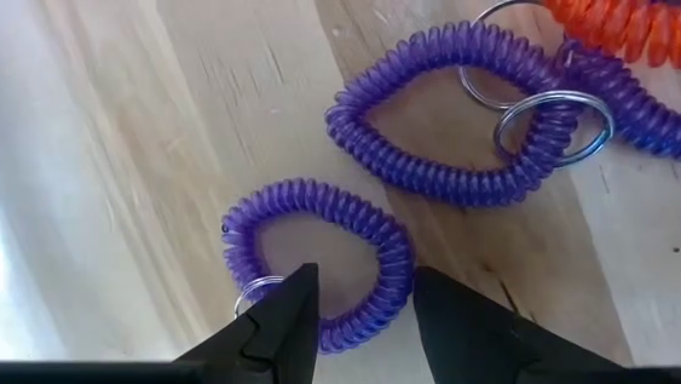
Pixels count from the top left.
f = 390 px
Input: If you listed the objects in the order a Hebrew reader scans a line, which comes last, the purple coil at <300, 195> or the orange coil at <634, 26>?
[1] the orange coil
[2] the purple coil
Output: 2
Input: To nest the purple coil at <300, 195> onto the orange coil at <634, 26>, which horizontal direction must the purple coil at <300, 195> move as the camera sees it: left or right?
[1] left
[2] right
Output: 2
